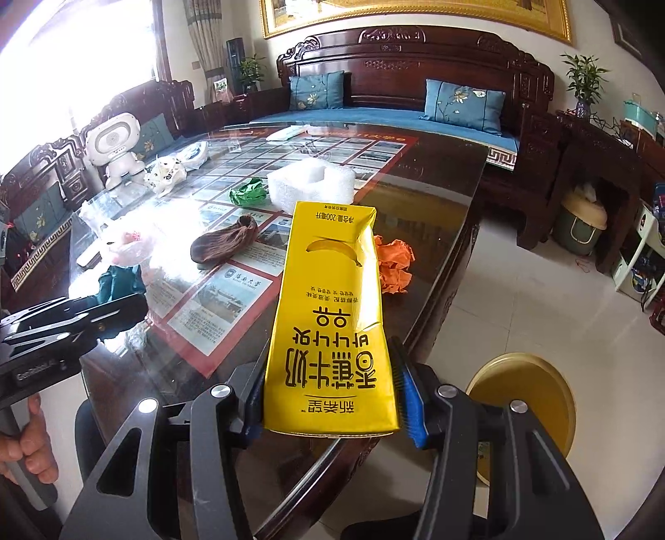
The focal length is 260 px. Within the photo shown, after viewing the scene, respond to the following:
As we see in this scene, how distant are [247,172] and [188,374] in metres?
0.436

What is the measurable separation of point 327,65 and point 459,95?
1.061 m

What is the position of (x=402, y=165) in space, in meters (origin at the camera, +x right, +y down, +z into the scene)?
(0.138, -0.217, 0.443)

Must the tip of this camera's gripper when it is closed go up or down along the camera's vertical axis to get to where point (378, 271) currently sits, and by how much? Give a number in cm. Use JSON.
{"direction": "up", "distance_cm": 4.0}

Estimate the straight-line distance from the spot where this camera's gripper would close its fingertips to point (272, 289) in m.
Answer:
0.128

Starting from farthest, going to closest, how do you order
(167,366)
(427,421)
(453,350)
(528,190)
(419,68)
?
(419,68) > (528,190) > (453,350) > (167,366) > (427,421)

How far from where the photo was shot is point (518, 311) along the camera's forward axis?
0.761 metres

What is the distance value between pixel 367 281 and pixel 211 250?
233mm

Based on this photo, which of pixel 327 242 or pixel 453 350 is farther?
pixel 453 350

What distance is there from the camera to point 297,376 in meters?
0.089

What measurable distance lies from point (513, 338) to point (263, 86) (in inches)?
105.46

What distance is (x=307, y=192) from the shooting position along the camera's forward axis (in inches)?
10.77

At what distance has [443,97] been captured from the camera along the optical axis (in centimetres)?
110.6

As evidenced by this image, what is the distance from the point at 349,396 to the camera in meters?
0.086

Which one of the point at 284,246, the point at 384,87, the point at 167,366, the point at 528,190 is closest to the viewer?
the point at 167,366

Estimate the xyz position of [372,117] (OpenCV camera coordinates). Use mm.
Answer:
(237, -921, 1236)

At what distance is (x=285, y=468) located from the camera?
5.08 inches

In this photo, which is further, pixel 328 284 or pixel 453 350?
pixel 453 350

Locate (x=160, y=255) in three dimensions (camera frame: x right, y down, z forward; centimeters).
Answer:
(-24.3, -3.3, 30.5)

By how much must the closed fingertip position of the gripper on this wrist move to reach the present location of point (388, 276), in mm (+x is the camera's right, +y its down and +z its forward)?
(46, -39, 77)

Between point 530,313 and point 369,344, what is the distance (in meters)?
0.988

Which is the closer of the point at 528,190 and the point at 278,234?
the point at 278,234

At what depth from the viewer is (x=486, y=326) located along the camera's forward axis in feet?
2.432

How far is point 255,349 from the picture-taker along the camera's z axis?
195 mm

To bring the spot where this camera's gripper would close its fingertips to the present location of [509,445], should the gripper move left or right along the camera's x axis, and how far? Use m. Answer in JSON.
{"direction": "right", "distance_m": 0.049}

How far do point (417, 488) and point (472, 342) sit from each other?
475 millimetres

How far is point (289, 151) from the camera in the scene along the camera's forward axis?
56.8 centimetres
